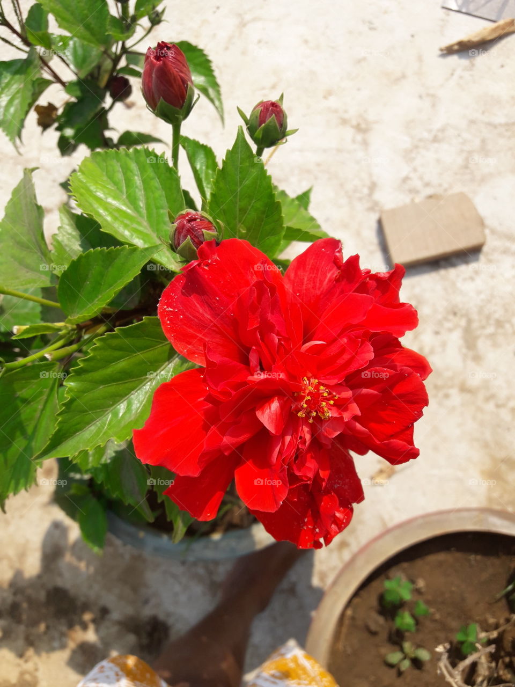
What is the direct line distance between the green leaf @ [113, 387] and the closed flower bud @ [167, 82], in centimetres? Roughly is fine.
13 centimetres.
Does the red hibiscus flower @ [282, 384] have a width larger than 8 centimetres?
Yep.
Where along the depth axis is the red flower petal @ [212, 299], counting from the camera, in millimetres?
280 millimetres.
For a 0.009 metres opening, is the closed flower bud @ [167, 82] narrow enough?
Nope.
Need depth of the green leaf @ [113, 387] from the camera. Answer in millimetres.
299 millimetres.
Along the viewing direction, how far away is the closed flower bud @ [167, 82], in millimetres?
317 millimetres.
